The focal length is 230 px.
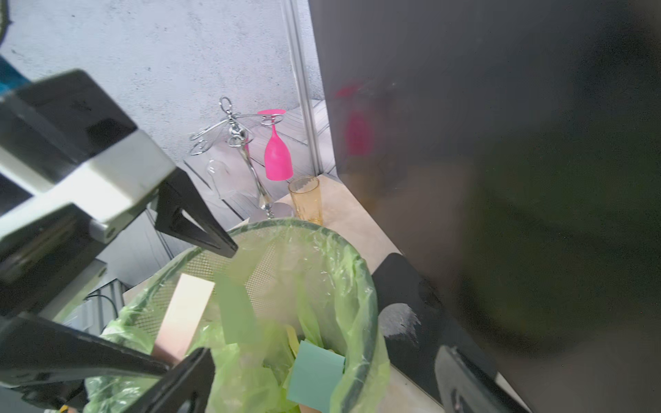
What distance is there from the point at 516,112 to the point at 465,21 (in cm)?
6.3

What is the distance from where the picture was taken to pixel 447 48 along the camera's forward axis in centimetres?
16.2

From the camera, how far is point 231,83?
629 millimetres

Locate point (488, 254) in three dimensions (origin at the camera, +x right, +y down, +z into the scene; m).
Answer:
(0.128, 0.029, 0.184)

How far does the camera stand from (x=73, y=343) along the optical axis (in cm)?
11.4

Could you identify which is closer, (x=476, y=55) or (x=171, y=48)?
(x=476, y=55)

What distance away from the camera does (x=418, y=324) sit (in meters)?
0.41

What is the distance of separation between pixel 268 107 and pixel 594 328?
2.500 ft

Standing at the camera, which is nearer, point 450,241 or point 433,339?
point 450,241

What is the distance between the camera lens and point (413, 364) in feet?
1.23

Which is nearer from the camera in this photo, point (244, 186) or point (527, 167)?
point (527, 167)

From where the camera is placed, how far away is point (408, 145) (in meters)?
0.24

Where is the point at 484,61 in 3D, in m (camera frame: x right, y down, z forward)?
(0.096, -0.087, 0.140)

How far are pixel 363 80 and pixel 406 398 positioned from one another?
42.8 centimetres

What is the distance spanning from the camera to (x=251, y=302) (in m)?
0.32

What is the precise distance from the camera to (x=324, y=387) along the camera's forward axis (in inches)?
12.88

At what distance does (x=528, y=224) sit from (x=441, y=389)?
0.11m
